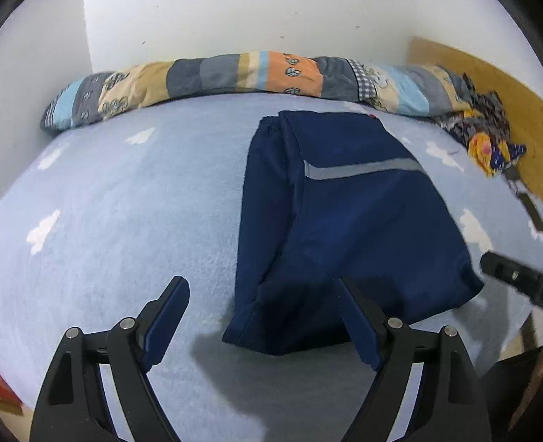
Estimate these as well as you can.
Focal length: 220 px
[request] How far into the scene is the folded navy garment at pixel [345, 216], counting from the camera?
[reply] The camera is 7.3 in from the folded navy garment at pixel [345, 216].
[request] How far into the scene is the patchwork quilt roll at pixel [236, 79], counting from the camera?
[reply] The camera is 19.7 in from the patchwork quilt roll at pixel [236, 79].
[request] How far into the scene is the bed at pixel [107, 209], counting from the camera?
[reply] The camera is 9.2 in from the bed at pixel [107, 209].
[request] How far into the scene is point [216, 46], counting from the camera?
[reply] The camera is 29.4 in from point [216, 46].
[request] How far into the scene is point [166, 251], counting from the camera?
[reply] The camera is 7.8 in from point [166, 251].
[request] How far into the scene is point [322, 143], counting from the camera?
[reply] The camera is 9.7 in from point [322, 143].
